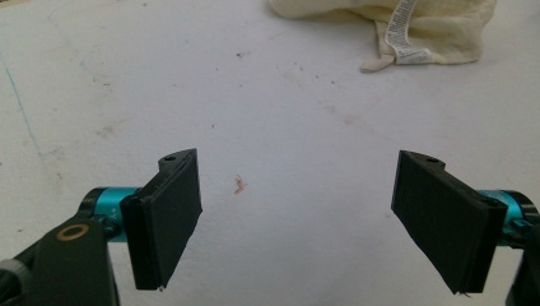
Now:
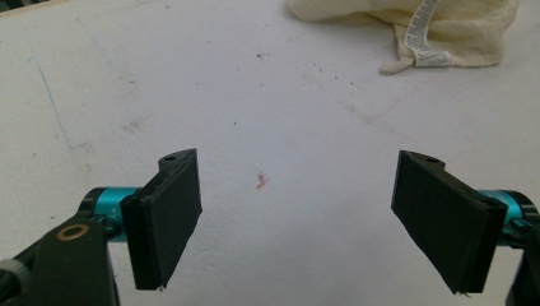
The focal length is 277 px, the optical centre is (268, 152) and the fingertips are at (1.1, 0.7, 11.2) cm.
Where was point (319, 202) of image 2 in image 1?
[298, 206]
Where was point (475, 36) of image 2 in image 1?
[455, 33]
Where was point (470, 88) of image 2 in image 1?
[450, 86]
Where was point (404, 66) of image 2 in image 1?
[385, 64]
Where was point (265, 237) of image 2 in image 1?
[243, 245]
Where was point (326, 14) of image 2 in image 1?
[307, 11]
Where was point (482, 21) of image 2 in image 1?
[461, 17]
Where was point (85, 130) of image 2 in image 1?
[57, 136]
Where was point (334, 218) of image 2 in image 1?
[314, 223]
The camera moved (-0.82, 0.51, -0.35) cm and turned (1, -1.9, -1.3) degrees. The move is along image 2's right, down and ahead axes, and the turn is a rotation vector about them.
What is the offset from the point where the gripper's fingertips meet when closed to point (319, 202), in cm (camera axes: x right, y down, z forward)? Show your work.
In image 1: (298, 206)
Lens distortion: small
Corrected for the turn = (298, 206) rotated by (-1, 1.9, 1.3) degrees = (306, 212)
Shift in x = 306 - 319 = -13 px
Pixels from centre = 306 - 268 = 38 px
Depth = (focal length * move right - pixels from centre * move ahead) / shift = (277 * (-0.82) - 38 * (-0.35)) / (-13) = (-227.14 - (-13.3)) / (-13) = -213.84 / (-13) = 16.4 cm
Right of the camera = (x - centre x) * depth / focal length = (319 - 268) * 16.4 / 277 = 3.0 cm
Down from the camera = (y - centre y) * depth / focal length = (202 - 152) * 16.4 / 277 = 3.0 cm
From the fingertips = (right, down, depth) - fingertips = (3.0, 3.0, 16.4) - (1.1, 0.7, 11.2) = (1.9, 2.3, 5.2) cm
Between the fingers? no
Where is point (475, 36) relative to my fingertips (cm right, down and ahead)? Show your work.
In image 1: (455, 33)
Lens distortion: small
Corrected for the turn = (455, 33) rotated by (-1, 1.9, 1.3) degrees = (470, 40)
Shift in x = 470 - 475 = -5 px, too small to triangulate
Estimated depth: about 24.7 cm
Right of the camera: about 18.7 cm
Down from the camera: about -10.5 cm
From the fingertips = (right, down, depth) - fingertips = (18.7, -10.5, 24.7) - (1.1, 0.7, 11.2) = (17.6, -11.2, 13.5) cm
Between the fingers? no
